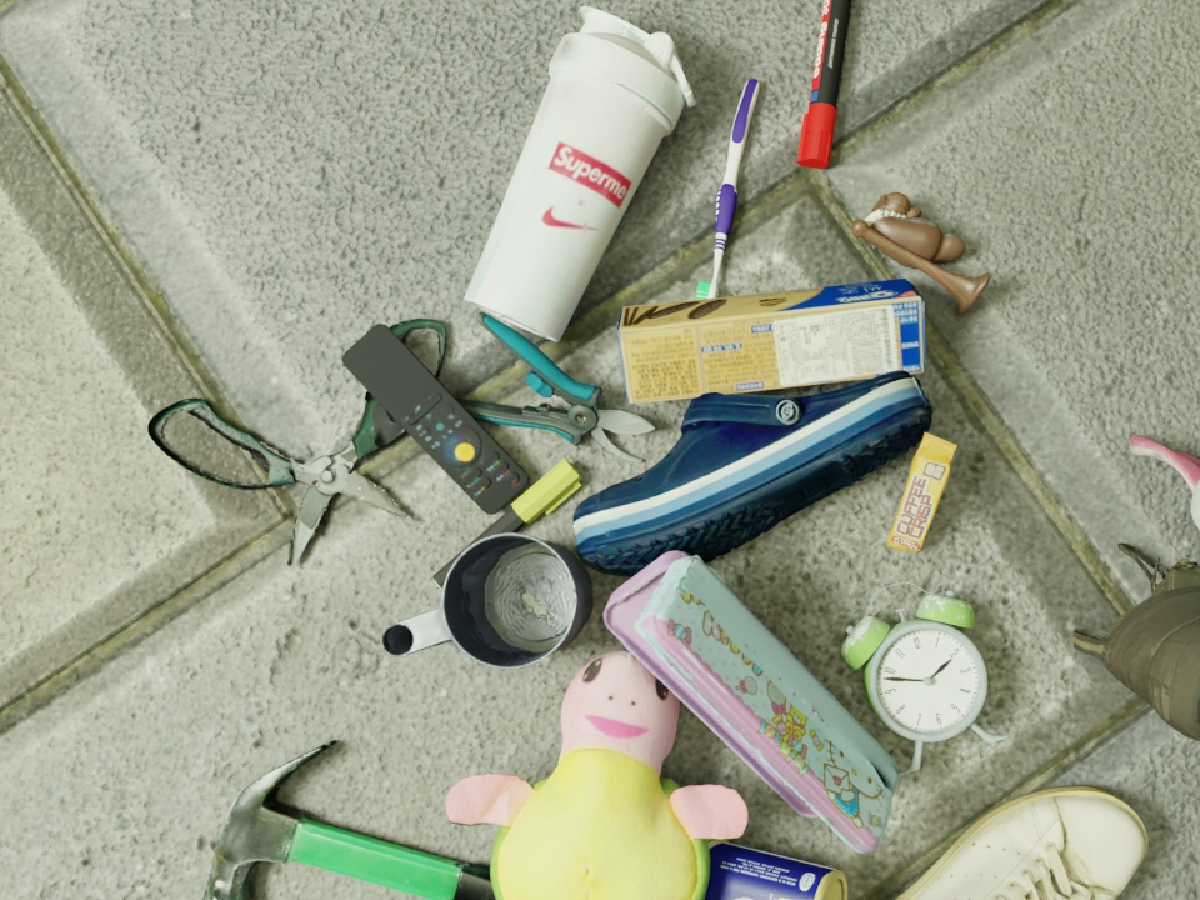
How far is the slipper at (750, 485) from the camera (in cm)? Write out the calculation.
Edges: (581, 555), (911, 374)
True size across the view ≈ 25.3 cm
Apparent size = √((911 − 581)² + (555 − 374)²) = 376 px
Focal length ≈ 1150 px
Depth = focal length × true size / apparent size = 1150 × 25.3 / 376 = 77.4 cm
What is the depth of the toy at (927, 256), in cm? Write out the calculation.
Edges: (872, 209), (983, 291)
True size across the view ≈ 9.7 cm
Apparent size = √((983 − 872)² + (291 − 209)²) = 138 px
Depth = focal length × true size / apparent size = 1150 × 9.7 / 138 = 80.8 cm
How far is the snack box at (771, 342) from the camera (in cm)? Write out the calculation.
Edges: (621, 357), (925, 326)
True size across the view ≈ 21.1 cm
Apparent size = √((925 − 621)² + (357 − 326)²) = 306 px
Depth = focal length × true size / apparent size = 1150 × 21.1 / 306 = 79.3 cm
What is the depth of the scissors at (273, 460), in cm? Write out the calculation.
Edges: (152, 441), (449, 338)
True size across the view ≈ 22.2 cm
Apparent size = √((449 − 152)² + (441 − 338)²) = 314 px
Depth = focal length × true size / apparent size = 1150 × 22.2 / 314 = 81.3 cm
